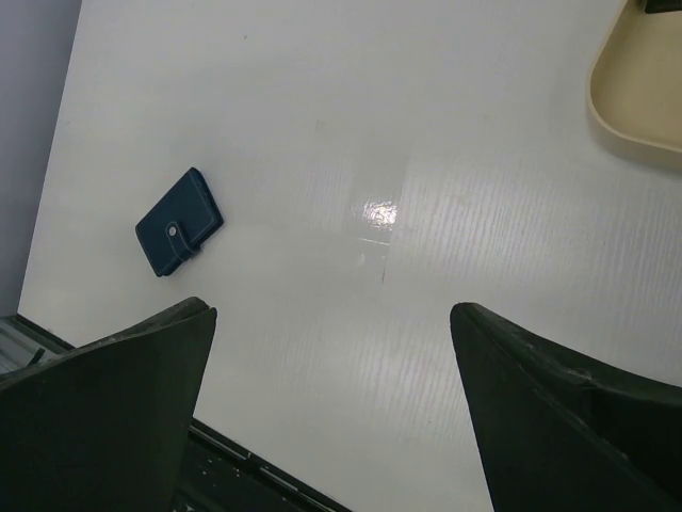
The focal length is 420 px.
- For the longest reach from an image edge to the blue card holder located at x=185, y=218, should the arm enter from the right or left edge?
- Right.
- If you counted objects on each side of the photo's vertical midline, which side's count, left or right, would include the blue card holder located at x=185, y=218?
- Left.
